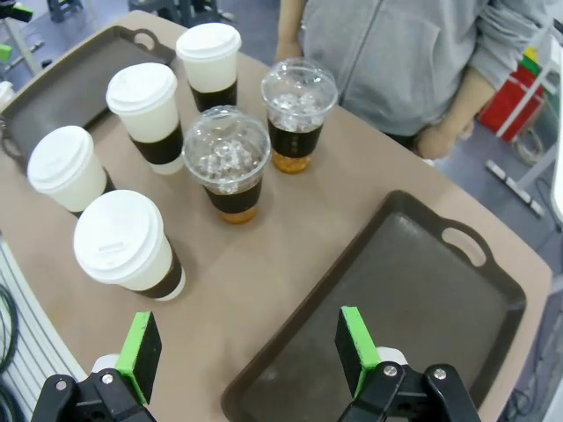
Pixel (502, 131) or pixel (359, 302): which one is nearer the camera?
pixel (359, 302)
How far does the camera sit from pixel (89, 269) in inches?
9.4
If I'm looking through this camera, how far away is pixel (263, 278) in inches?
16.2
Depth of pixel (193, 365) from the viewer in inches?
14.1
